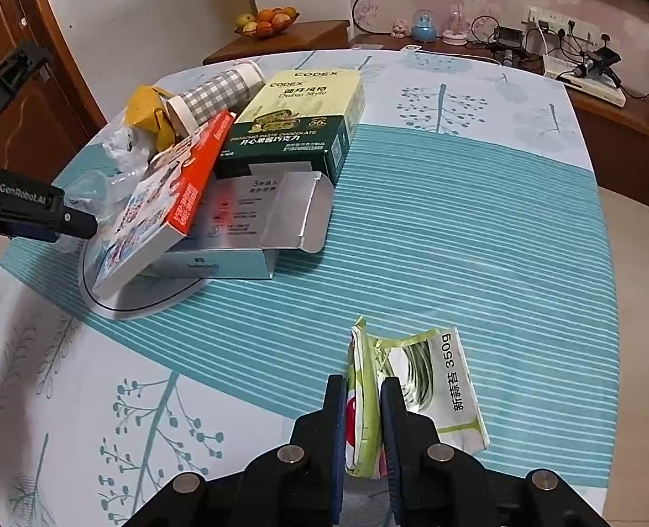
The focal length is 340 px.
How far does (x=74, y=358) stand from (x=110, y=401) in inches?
2.22

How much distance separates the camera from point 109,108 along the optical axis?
5.706ft

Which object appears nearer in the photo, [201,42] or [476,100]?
[476,100]

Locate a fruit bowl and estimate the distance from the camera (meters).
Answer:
(266, 24), 1.109 meters

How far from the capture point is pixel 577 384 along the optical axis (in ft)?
0.39

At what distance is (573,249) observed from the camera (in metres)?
0.16

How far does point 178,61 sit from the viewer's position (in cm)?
210.0

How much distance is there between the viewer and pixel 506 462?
0.11m

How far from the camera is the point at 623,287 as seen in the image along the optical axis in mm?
780

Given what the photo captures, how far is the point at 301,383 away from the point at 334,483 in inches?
3.27

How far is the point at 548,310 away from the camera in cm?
14.4

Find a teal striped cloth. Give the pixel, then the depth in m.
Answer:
(457, 236), 0.181 m

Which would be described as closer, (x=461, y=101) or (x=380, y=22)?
(x=461, y=101)

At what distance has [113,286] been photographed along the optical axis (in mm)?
164

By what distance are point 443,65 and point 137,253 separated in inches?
14.65

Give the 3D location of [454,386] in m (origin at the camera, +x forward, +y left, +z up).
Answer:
(0.110, -0.047, -0.044)

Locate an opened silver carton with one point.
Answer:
(258,214)

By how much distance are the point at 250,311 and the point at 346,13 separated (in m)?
1.59

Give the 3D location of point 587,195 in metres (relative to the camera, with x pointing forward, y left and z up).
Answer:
(0.185, -0.186, 0.056)

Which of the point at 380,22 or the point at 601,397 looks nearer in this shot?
the point at 601,397
